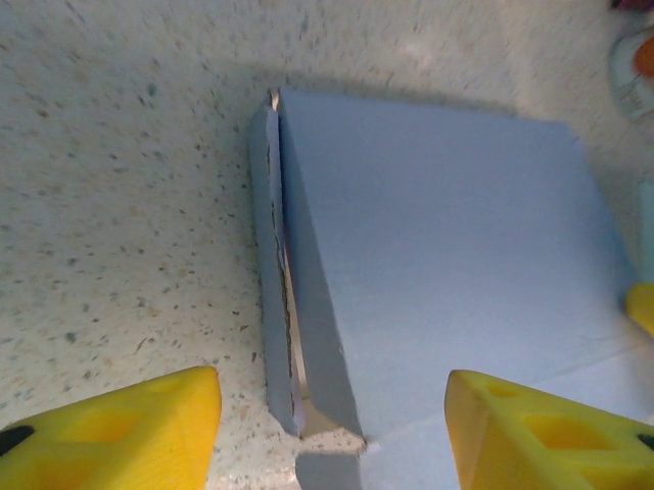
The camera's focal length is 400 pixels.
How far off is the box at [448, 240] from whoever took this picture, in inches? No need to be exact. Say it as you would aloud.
Seven inches.
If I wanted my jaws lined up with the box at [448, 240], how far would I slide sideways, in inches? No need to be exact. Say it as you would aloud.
Right by two inches.
